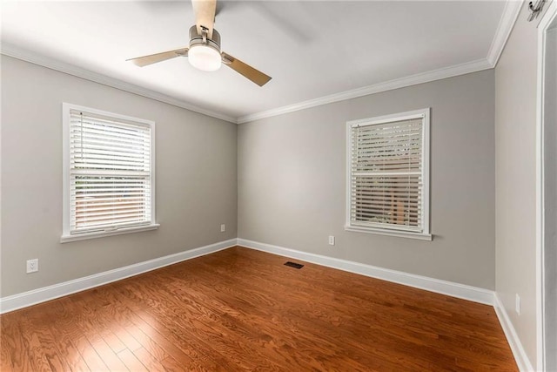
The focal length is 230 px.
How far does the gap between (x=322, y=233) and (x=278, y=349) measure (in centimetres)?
199

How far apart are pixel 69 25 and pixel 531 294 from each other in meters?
3.78

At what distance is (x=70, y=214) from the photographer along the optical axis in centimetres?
258

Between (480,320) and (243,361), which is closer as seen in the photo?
(243,361)

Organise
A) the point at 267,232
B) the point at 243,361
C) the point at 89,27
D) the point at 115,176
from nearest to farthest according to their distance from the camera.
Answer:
the point at 243,361
the point at 89,27
the point at 115,176
the point at 267,232

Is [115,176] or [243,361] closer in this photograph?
[243,361]

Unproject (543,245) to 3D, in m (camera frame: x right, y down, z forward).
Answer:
(1.40, 0.31, 1.23)

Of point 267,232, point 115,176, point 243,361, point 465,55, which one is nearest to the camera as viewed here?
point 243,361

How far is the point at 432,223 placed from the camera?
2.69 m

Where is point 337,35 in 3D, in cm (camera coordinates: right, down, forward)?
(51, -130, 202)

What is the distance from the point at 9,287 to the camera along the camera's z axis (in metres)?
2.21

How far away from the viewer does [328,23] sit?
1.87 m

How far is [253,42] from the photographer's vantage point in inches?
83.4

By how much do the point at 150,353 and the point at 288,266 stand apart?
2092mm

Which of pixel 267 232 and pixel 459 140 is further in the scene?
pixel 267 232

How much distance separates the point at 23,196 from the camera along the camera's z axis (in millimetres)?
2289

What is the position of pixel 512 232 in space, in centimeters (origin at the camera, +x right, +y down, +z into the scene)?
(181, 36, 182)

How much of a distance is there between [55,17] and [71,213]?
1.86m

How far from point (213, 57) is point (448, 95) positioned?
99.9 inches

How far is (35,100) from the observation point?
2.35 meters

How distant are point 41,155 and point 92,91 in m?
0.91

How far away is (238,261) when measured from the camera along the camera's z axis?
144 inches

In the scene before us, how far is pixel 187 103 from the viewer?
12.1 ft
